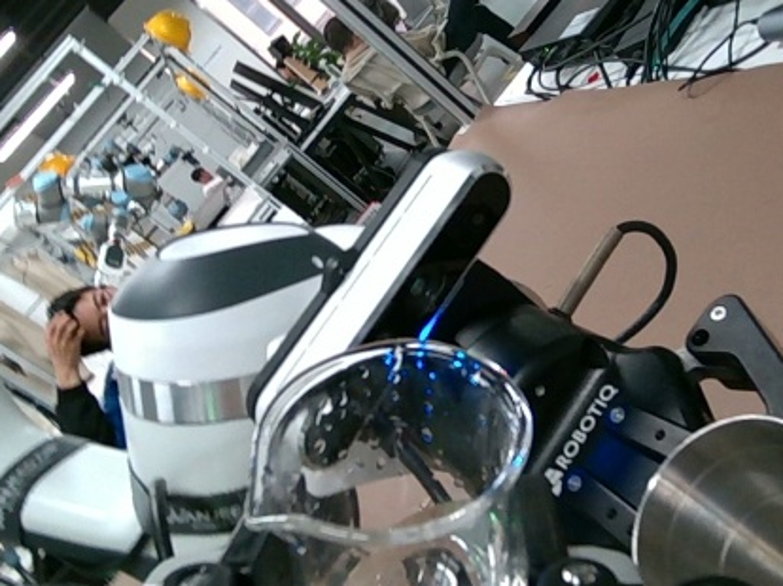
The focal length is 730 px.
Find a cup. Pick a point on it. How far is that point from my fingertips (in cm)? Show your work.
Where the fingertips would meet: at (408, 507), depth ≈ 16.4 cm
Cup: at (390, 454), depth ≈ 16.0 cm
Ahead = object depth - fingertip depth = 16.0 - 16.4 = -0.4 cm
Right of the fingertips ≈ -0.4 cm
Down from the fingertips ≈ -1.3 cm
Total distance = √(ahead² + right² + down²) = √((-0.4)² + (-0.4)² + (-1.3)²) = 1.4 cm
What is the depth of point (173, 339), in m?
0.318
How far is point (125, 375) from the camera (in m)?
0.331
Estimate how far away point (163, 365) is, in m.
0.320
